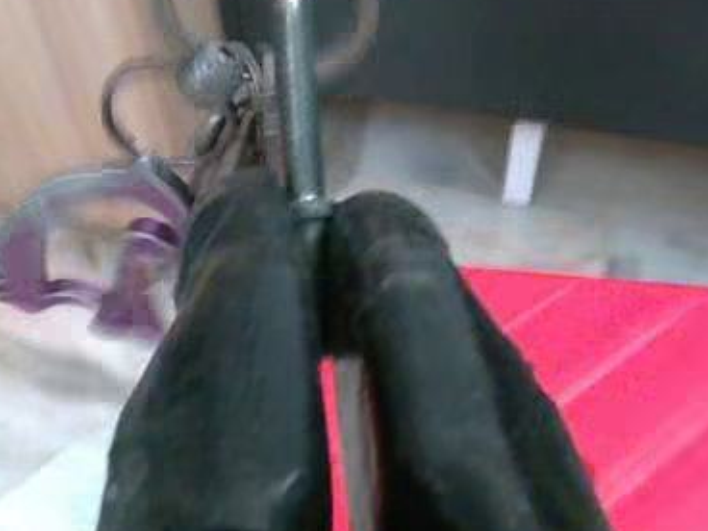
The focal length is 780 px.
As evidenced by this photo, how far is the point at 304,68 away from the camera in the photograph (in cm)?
9.5

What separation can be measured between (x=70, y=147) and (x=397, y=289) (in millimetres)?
915

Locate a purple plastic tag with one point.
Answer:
(87, 239)

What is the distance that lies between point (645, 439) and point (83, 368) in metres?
0.748

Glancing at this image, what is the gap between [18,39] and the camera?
793 mm

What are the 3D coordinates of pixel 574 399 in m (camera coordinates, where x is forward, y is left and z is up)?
(0.405, -0.110, -0.067)

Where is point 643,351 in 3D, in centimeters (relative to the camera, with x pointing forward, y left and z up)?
(42.4, -15.1, -4.5)

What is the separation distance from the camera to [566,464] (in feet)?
0.220

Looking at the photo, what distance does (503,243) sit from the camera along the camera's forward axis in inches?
42.69

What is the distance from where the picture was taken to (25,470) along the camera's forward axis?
2.843 feet

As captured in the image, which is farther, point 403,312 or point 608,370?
point 608,370

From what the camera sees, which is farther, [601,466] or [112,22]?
[112,22]

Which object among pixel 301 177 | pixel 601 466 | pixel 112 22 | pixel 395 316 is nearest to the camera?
pixel 395 316

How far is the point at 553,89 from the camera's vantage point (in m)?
0.883

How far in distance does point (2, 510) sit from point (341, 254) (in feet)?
2.931

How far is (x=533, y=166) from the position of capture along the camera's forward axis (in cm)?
107.3

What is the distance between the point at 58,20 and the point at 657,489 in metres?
0.686

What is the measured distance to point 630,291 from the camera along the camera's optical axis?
0.451 meters
